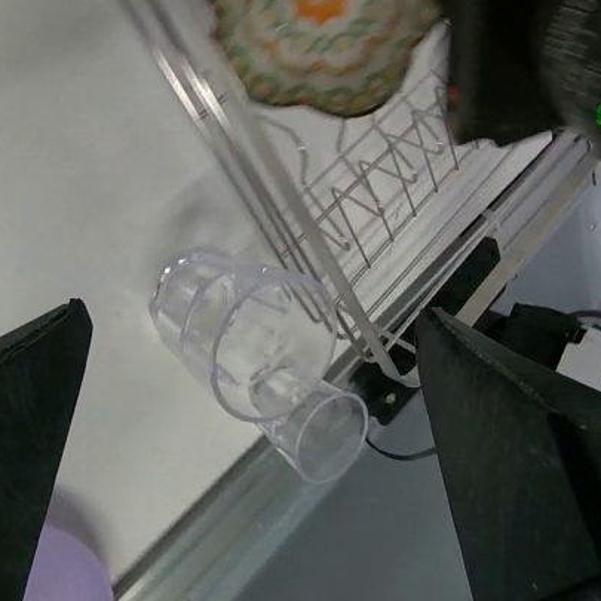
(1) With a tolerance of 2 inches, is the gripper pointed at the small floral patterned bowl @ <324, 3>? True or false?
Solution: true
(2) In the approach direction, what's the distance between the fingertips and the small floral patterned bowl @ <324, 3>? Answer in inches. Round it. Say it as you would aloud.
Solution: six inches
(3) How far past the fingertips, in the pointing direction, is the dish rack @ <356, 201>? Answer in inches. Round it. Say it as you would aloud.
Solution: nine inches
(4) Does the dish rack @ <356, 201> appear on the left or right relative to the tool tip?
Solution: right
